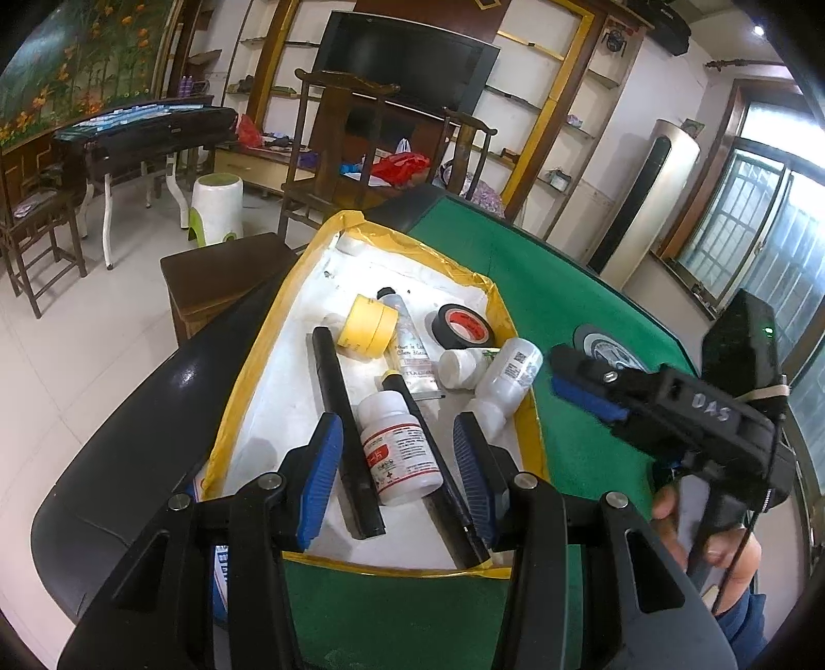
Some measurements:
**Question:** If you subtract the horizontal image position of the black tyre from that of the red core, measured from the left edge, is the result positive? Return JSON.
**Answer:** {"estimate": "no"}

**Question:** Tapping the black tyre on its left edge sends it which way, away from the centre or toward the centre of the image? Return JSON.
**Answer:** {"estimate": "away from the centre"}

